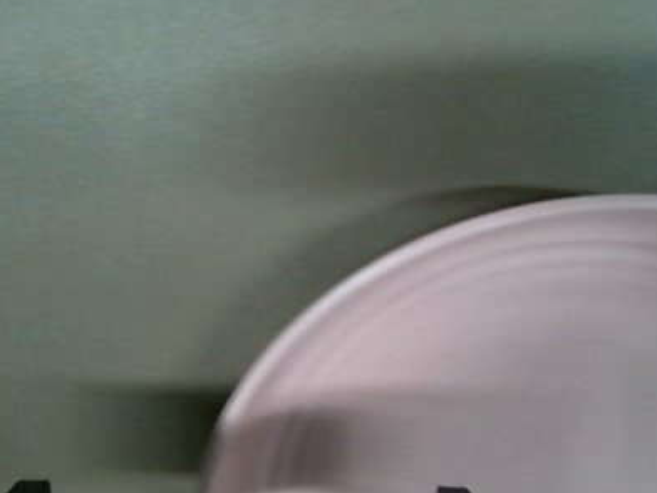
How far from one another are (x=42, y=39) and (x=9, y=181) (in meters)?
0.038

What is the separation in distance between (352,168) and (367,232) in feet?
0.054

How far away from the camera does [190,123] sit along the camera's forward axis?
161mm

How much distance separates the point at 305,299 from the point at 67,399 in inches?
3.00

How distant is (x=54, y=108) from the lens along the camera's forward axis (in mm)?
162

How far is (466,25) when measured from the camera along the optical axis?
0.504ft

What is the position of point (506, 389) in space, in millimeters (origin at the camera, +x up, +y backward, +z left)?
(-38, -173, -47)

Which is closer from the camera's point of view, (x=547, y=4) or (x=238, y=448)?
(x=547, y=4)

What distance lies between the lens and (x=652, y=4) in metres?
0.151

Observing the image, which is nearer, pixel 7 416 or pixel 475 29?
pixel 475 29

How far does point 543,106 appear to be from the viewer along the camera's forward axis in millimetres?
157

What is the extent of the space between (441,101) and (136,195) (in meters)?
0.080

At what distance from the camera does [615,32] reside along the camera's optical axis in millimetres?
153

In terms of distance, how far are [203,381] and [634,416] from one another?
0.115 metres

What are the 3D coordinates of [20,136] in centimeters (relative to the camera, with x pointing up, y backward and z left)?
(2.8, -16.4, 8.0)

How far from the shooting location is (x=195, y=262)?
0.170 metres

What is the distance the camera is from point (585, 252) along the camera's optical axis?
161 mm

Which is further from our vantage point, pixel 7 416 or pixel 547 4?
pixel 7 416

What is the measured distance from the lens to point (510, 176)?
16.1 centimetres

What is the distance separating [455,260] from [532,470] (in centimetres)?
6.5

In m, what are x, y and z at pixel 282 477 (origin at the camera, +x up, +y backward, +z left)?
(-0.066, -0.182, 0.013)
